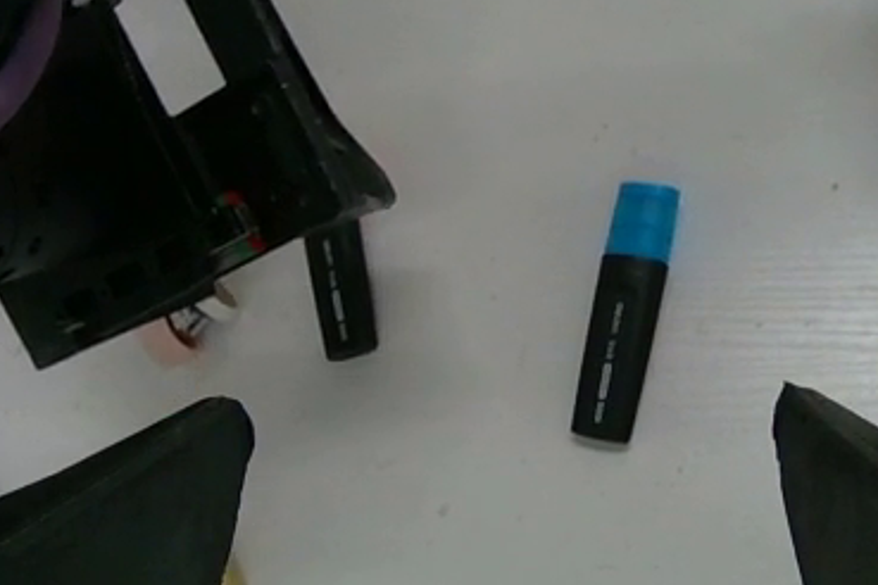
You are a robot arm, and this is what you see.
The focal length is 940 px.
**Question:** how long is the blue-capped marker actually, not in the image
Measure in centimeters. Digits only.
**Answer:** 10.4

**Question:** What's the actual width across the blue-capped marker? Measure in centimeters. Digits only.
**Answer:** 2.7

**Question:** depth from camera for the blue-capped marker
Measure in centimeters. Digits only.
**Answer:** 37.5

